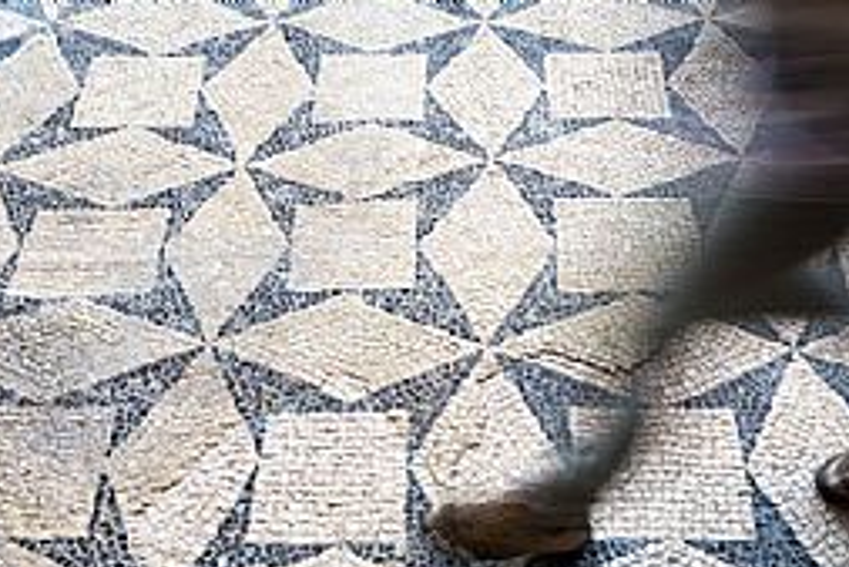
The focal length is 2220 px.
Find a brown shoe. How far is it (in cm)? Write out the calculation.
Pixel: (515, 525)
Opposite edges: (427, 525), (588, 525)
Size in the image = 588 - 427 = 161 px
Real size ~ 26.0 cm
Depth = focal length * real size / size in the image = 2220 * 26.0 / 161 = 358.5 cm
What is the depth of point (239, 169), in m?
4.527
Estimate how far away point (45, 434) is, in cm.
386.6
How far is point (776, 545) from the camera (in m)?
3.660
